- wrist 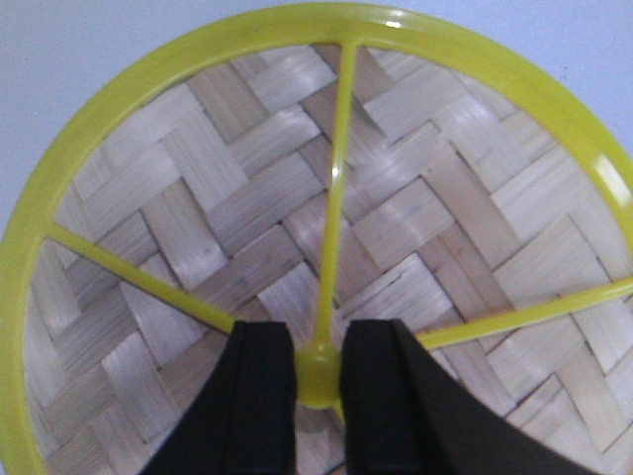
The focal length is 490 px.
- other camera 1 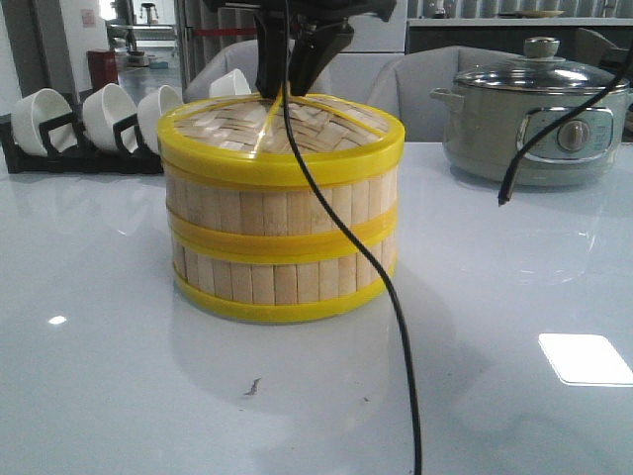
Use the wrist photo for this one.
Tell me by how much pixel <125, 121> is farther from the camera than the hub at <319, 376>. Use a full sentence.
The camera's distance to pixel <125, 121> is greater than its distance to the hub at <319, 376> by 0.032 m.

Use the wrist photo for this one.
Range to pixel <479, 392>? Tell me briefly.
The range from the camera to pixel <479, 392> is 0.137 m.

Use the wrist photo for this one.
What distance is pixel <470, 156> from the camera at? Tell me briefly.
Pixel <470, 156> has a depth from the camera of 0.151 m.

